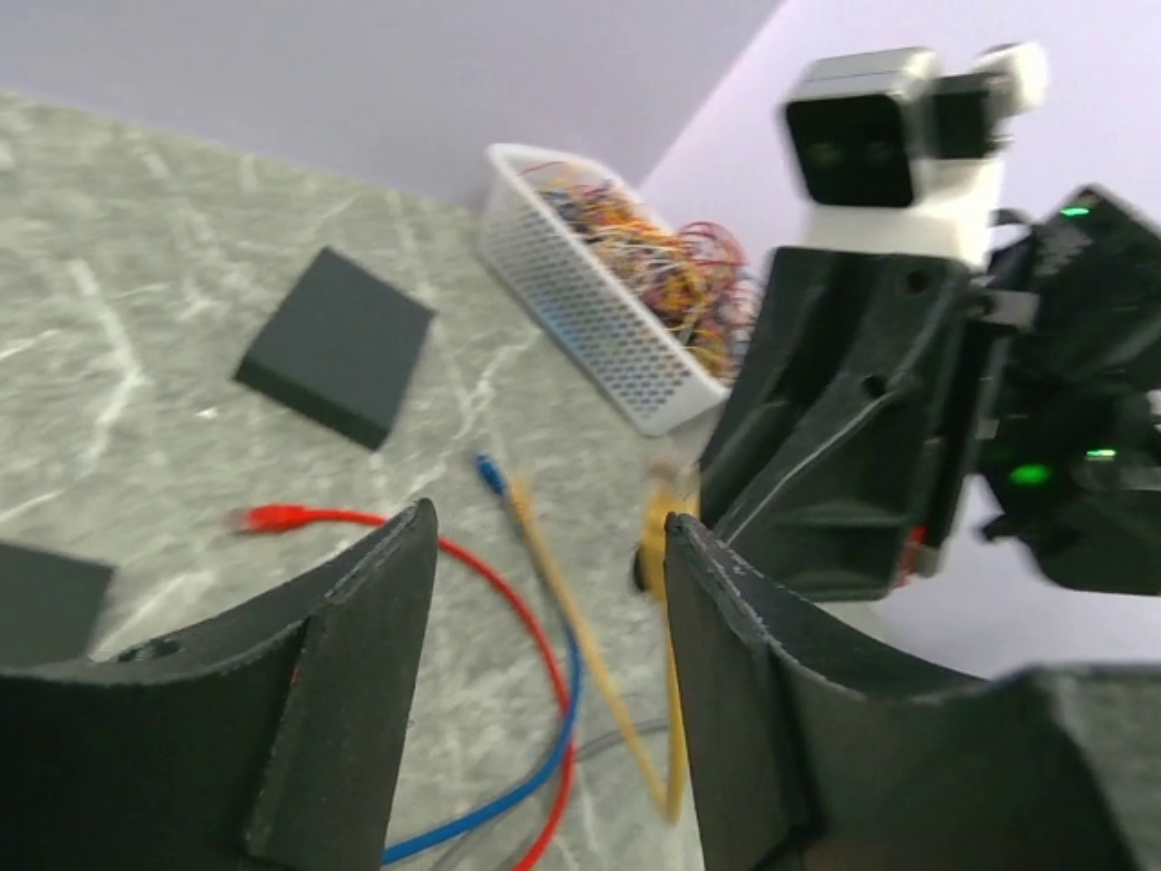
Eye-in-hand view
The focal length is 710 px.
[request] After a horizontal flip (left swapped with right), which half of the image would the black switch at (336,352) be in, left or right?
[reply] right
[request] Is there more horizontal room between the black switch and the left edge of the photo than between it and the right edge?
[reply] no
